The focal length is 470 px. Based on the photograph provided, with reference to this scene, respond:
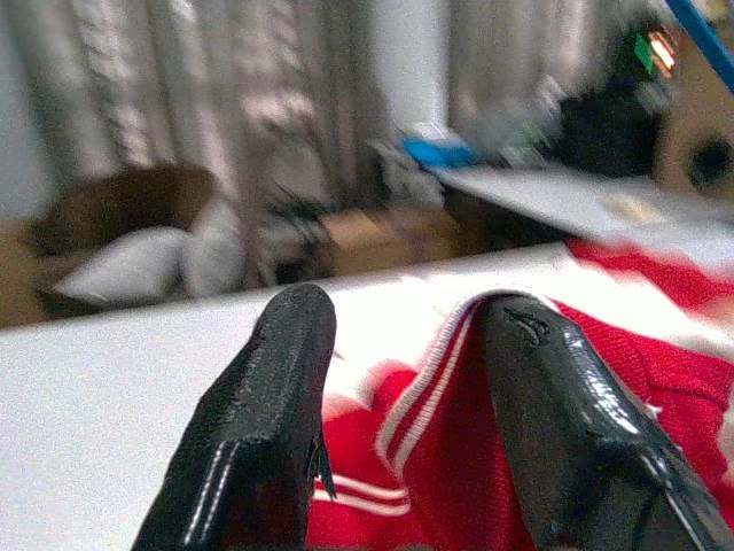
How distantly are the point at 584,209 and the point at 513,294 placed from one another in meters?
0.890

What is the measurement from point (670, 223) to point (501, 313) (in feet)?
2.885

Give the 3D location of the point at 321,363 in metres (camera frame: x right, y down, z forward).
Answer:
(-0.008, 0.015, 0.079)

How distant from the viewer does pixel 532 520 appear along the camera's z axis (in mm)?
72

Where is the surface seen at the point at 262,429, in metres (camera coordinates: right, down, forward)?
(-0.013, 0.019, 0.058)

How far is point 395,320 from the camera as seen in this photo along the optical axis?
50.0 cm

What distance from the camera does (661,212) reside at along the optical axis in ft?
2.768

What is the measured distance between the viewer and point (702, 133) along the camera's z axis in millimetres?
893

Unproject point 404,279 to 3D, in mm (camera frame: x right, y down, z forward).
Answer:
(43, 4, 615)

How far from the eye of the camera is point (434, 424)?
10.2cm

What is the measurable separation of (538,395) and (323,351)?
1.41 inches

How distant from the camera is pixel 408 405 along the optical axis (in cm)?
10.7

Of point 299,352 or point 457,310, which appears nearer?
point 299,352

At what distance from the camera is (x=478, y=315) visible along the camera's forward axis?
0.310 ft

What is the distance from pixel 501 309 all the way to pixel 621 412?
29mm

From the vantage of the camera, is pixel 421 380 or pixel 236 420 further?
pixel 421 380

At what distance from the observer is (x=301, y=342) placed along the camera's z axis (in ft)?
0.239

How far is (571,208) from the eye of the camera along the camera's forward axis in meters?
0.897

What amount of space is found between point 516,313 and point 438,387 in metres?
0.028

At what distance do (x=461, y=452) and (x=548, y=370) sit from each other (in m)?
0.041

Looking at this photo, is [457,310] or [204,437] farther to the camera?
[457,310]
